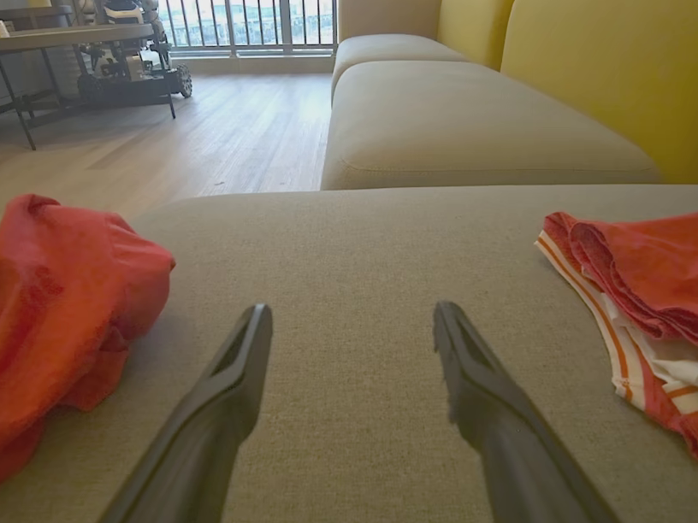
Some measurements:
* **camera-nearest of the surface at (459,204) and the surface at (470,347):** The surface at (470,347)
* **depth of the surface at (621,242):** 27.7 cm
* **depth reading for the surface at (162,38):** 246.1 cm
